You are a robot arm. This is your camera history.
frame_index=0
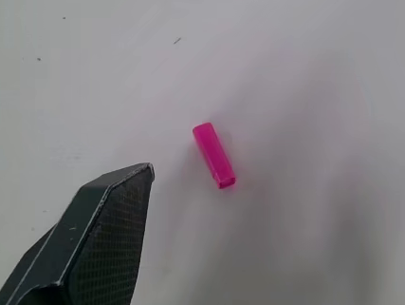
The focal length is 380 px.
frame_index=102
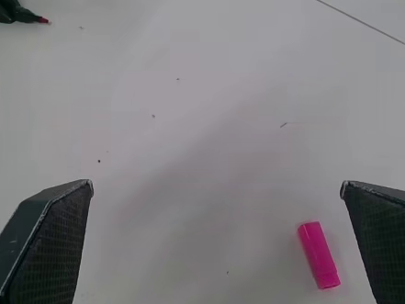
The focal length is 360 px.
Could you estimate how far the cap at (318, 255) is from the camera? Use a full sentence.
The estimated depth of the cap at (318, 255) from the camera is 6.7 inches.
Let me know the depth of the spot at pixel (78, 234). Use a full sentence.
In this image, the depth of the spot at pixel (78, 234) is roughly 3.5 inches.
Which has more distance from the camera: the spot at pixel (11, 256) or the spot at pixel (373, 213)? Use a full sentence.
Of the spot at pixel (373, 213) and the spot at pixel (11, 256), the more distant from the viewpoint is the spot at pixel (373, 213).
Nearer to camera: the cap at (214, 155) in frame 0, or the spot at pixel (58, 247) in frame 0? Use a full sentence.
Of the cap at (214, 155) in frame 0 and the spot at pixel (58, 247) in frame 0, the camera is closer to the spot at pixel (58, 247) in frame 0.
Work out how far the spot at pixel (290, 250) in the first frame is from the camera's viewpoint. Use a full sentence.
The camera is separated from the spot at pixel (290, 250) in the first frame by 5.9 inches.
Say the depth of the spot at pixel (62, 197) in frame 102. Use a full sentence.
As far as I can tell, the spot at pixel (62, 197) in frame 102 is 3.1 inches from the camera.
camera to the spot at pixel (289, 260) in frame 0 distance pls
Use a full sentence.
The depth at the spot at pixel (289, 260) in frame 0 is 5.8 inches.
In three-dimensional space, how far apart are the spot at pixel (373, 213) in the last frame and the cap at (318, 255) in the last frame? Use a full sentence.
A straight line from the spot at pixel (373, 213) in the last frame to the cap at (318, 255) in the last frame would be 3.4 inches long.
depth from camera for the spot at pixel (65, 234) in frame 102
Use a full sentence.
From the lens, the spot at pixel (65, 234) in frame 102 is about 3.1 inches away.
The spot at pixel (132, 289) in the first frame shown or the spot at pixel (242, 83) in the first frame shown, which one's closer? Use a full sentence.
Of the spot at pixel (242, 83) in the first frame shown and the spot at pixel (132, 289) in the first frame shown, nearest the camera position is the spot at pixel (132, 289) in the first frame shown.
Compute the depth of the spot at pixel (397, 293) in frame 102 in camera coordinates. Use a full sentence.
From the lens, the spot at pixel (397, 293) in frame 102 is about 3.2 inches away.
